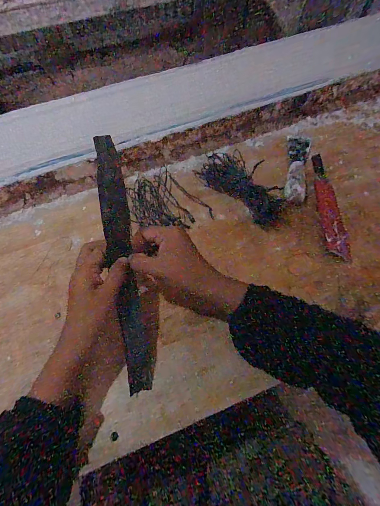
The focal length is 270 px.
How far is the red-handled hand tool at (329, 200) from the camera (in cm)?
43.7
